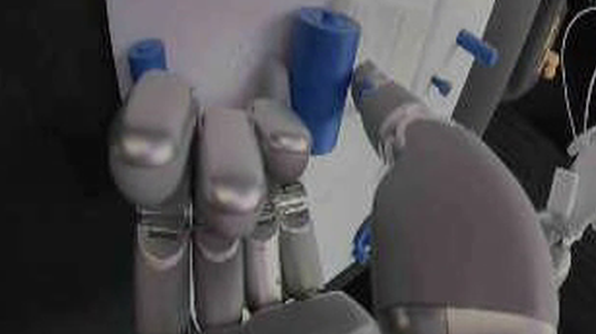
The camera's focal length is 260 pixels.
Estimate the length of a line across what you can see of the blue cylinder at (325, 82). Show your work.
Real size ~ 2.7 cm
Opposite edges: (290, 76), (346, 86)
Size in the image = sqrt((346 - 290)**2 + (86 - 76)**2) = 57 px
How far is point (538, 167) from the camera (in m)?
1.635
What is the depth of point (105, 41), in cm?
7.8
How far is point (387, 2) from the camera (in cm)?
15.9
